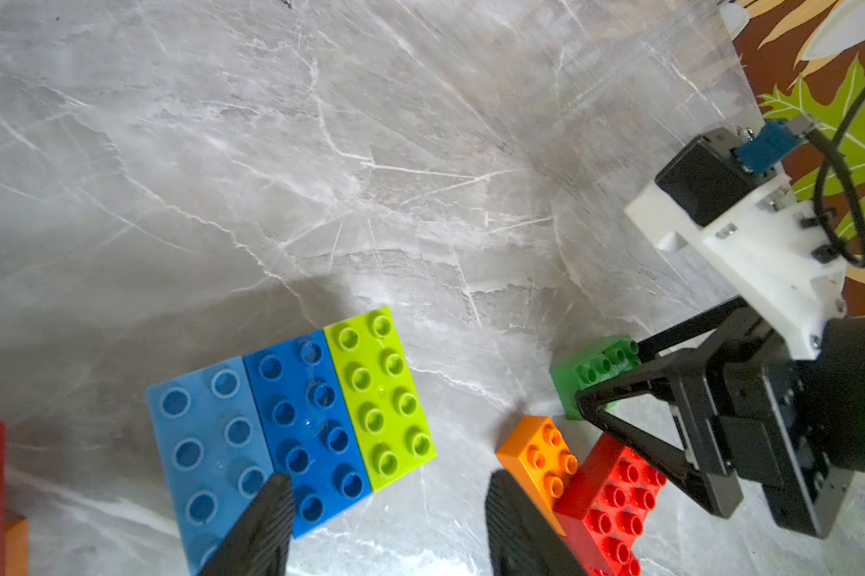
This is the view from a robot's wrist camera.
Would you mind estimating how wide the green brick at pixel column 366, row 349 is, in cm? -> 3.0 centimetres wide.
What distance is the green brick at pixel column 366, row 349 from the camera at, in cm? -> Maybe 16.5 centimetres.
